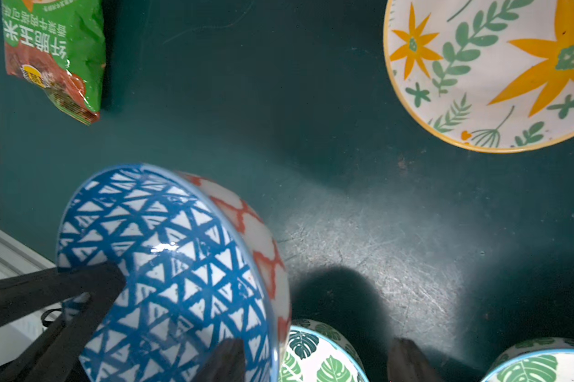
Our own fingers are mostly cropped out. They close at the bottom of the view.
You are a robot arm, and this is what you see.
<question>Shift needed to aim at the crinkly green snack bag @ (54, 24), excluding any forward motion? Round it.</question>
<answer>Left 0.23 m / up 0.09 m</answer>
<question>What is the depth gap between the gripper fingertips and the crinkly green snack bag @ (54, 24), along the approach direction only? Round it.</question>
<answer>0.25 m</answer>
